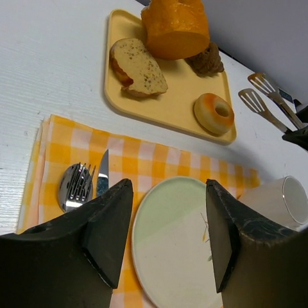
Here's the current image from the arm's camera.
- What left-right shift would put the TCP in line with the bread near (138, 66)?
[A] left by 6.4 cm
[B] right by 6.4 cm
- [A] left by 6.4 cm
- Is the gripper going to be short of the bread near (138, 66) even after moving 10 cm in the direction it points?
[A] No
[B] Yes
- [B] Yes
